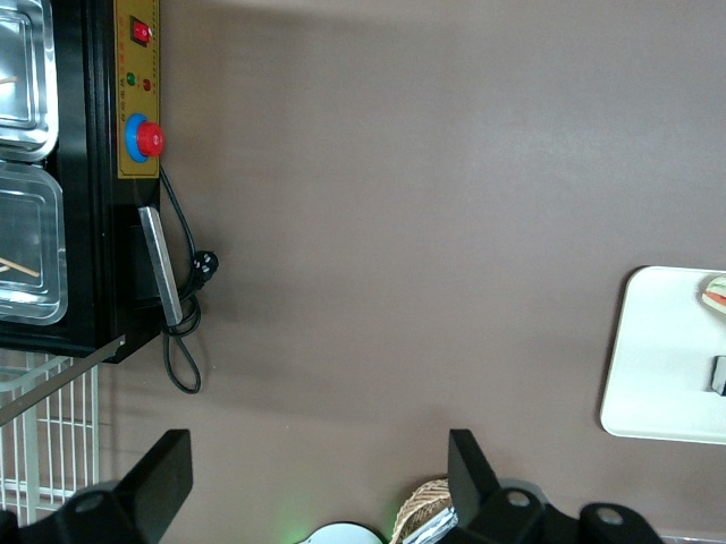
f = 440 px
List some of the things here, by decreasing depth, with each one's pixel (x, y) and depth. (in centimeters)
1. white wire rack: [49, 452], 69.4 cm
2. wicker basket: [433, 496], 63.4 cm
3. white tray: [667, 343], 60.5 cm
4. clear plastic tray: [33, 274], 49.0 cm
5. black machine: [103, 160], 46.4 cm
6. black machine: [140, 509], 10.3 cm

